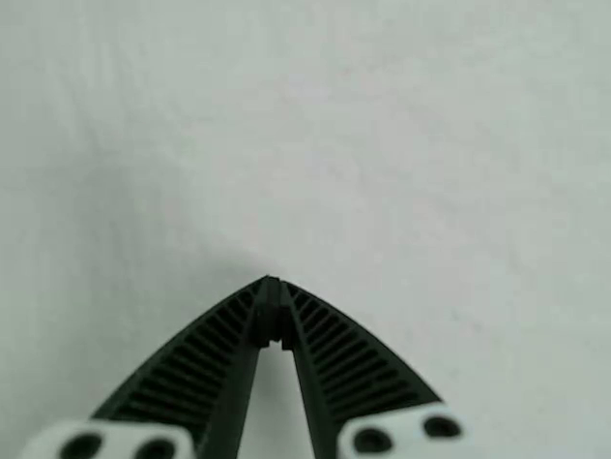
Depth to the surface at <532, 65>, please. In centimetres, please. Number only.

13.8

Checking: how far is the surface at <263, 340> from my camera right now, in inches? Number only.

4.7

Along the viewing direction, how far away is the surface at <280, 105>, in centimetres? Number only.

15.9

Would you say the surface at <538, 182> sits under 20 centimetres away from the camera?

Yes.

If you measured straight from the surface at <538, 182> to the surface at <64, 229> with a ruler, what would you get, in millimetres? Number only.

175

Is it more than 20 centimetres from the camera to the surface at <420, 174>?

No.

